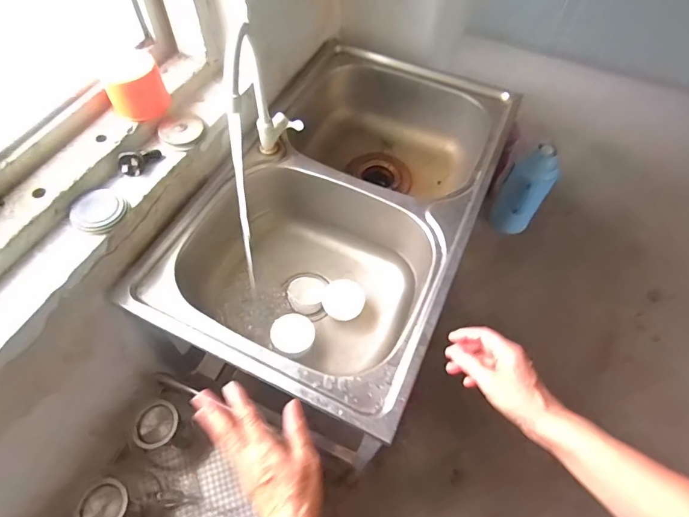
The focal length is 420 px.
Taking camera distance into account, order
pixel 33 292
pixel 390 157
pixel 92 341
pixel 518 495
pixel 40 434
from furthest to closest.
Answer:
pixel 518 495, pixel 390 157, pixel 92 341, pixel 40 434, pixel 33 292

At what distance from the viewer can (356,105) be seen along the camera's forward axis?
1.07m

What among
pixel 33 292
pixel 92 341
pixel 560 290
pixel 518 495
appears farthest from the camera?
pixel 560 290

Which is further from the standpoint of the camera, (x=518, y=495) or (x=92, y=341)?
(x=518, y=495)

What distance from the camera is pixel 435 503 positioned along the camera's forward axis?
1.29 metres

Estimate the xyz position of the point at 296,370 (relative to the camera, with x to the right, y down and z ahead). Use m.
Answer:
(-0.071, 0.163, 0.614)

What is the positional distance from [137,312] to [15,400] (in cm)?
19.5

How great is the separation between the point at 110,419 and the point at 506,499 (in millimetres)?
1086

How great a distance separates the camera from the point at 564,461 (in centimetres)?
42.2

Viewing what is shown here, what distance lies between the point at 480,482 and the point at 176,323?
3.526 ft

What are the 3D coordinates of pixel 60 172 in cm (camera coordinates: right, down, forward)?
(-43.7, -13.2, 63.7)

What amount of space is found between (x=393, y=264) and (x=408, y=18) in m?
0.66

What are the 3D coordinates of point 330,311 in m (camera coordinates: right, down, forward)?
(-0.026, 0.101, 0.803)

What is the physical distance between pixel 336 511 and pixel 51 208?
1185mm

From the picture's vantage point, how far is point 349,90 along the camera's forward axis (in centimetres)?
104.4

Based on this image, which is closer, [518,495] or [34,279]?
[34,279]

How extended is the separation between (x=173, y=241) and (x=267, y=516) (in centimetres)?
49.5

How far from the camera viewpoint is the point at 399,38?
3.620 feet

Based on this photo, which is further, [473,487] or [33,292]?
[473,487]

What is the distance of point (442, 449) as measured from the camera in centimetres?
131.7

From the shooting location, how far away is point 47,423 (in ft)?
2.09

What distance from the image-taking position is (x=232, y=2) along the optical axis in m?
0.71

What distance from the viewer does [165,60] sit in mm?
792
